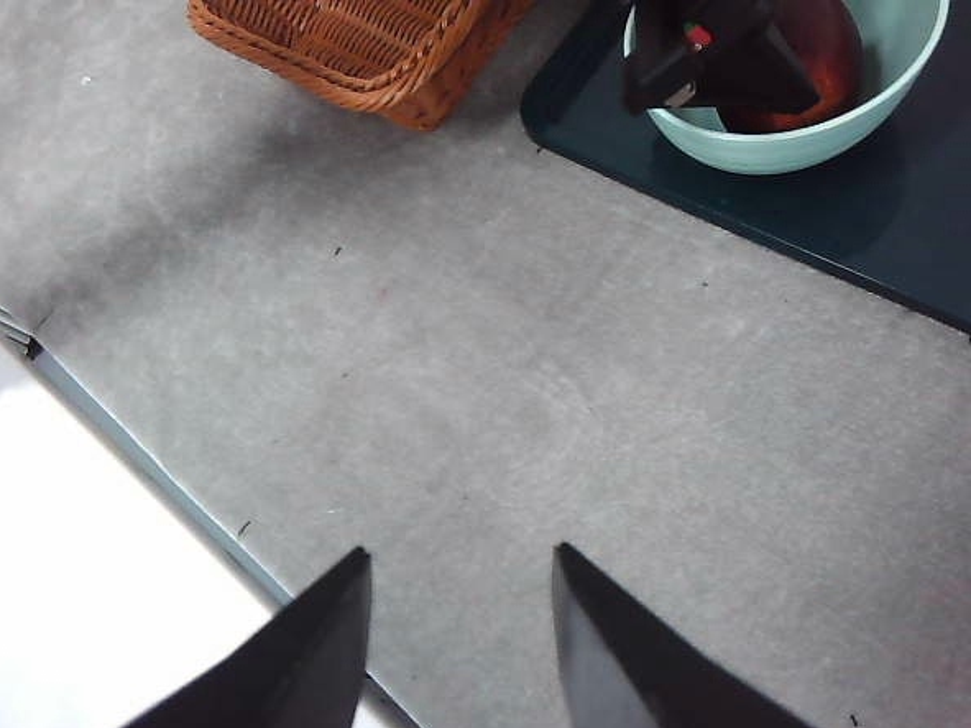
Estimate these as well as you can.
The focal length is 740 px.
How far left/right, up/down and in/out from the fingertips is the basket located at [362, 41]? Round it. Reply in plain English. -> 6 centimeters left, 11 centimeters up and 39 centimeters forward, relative to the hand.
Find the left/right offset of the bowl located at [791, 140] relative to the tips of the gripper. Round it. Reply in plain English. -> Looks like 13 centimeters right.
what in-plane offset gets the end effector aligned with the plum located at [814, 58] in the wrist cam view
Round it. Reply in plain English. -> The move is 14 centimeters right and 9 centimeters up.
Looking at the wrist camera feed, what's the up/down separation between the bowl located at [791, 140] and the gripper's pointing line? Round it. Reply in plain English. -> 6 centimeters up in the wrist view.
